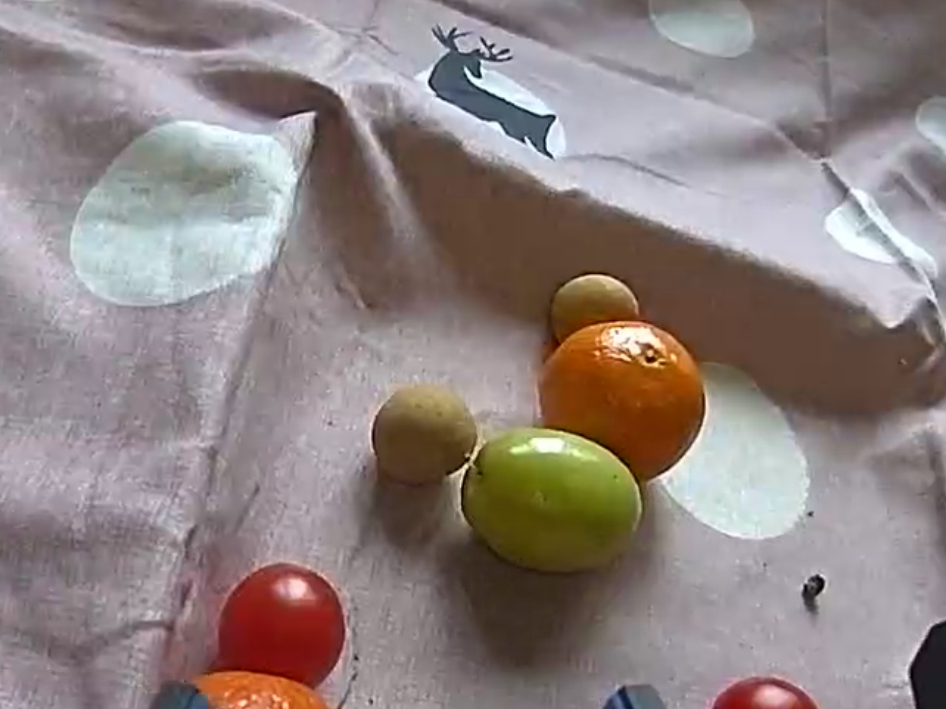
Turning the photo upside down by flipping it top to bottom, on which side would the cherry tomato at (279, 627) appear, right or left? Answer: left
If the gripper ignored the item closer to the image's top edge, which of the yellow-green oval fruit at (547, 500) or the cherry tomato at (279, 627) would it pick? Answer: the cherry tomato
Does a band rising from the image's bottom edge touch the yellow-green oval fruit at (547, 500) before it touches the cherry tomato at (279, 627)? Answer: no
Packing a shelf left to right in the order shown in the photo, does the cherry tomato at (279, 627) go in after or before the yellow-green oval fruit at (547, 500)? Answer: before
